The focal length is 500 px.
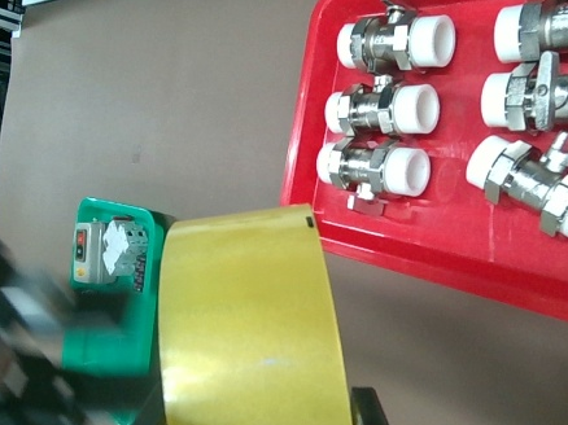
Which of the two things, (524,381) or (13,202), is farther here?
(13,202)

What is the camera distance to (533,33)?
34.8 cm

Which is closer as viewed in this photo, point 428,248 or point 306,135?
point 428,248

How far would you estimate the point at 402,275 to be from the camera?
45.6 centimetres

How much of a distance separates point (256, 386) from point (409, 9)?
393 mm

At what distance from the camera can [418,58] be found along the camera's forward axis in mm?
421

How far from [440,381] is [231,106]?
41.3 cm

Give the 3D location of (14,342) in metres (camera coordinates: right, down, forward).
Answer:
(-0.126, 0.061, 0.237)

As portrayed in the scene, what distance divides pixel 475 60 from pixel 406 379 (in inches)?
11.22

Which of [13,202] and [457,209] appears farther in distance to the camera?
[13,202]

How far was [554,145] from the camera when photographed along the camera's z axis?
0.325 m

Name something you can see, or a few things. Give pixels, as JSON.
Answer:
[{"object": "yellow band", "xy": [252, 360]}]

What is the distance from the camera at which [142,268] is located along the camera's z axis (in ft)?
2.390

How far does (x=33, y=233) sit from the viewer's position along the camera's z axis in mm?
1112

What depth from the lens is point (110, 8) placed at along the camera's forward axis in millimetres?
904

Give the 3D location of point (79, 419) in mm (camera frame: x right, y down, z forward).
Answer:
(-95, 96, 233)

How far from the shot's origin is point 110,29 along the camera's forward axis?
2.952ft

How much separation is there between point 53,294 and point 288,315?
172mm
